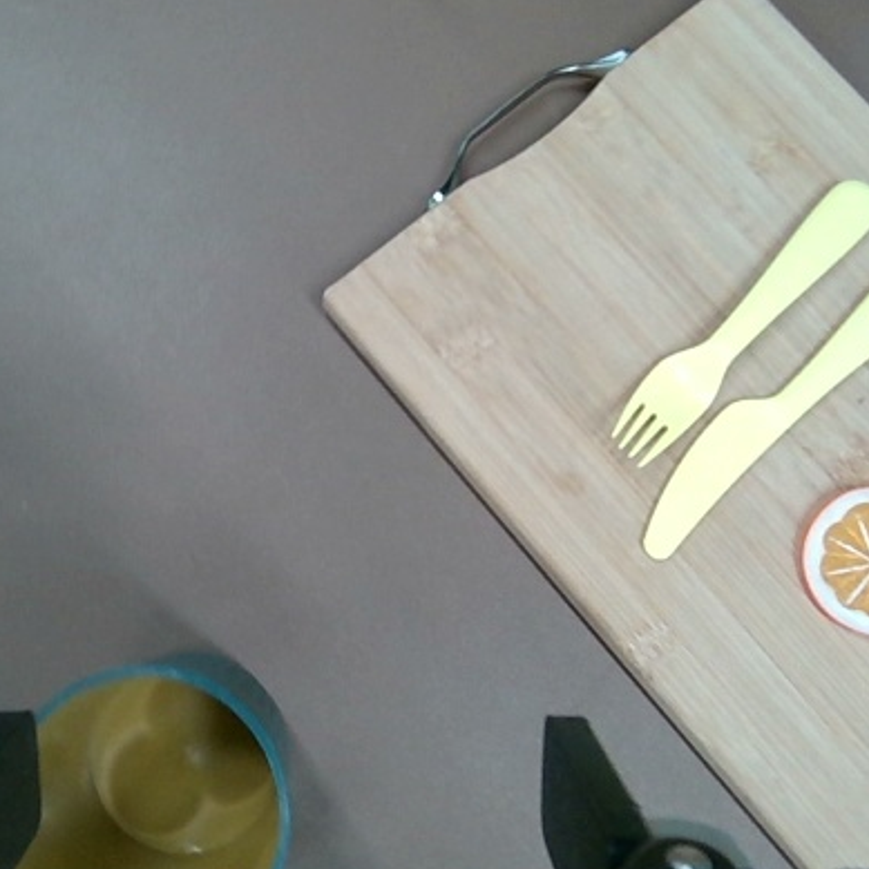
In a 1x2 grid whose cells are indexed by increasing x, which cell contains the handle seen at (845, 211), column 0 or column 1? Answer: Column 1
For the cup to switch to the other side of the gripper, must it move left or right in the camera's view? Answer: Right
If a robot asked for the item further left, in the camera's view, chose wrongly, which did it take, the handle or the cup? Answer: The handle
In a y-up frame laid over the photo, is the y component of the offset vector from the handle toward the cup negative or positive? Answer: Negative
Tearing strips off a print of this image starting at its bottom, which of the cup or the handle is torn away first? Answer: The cup
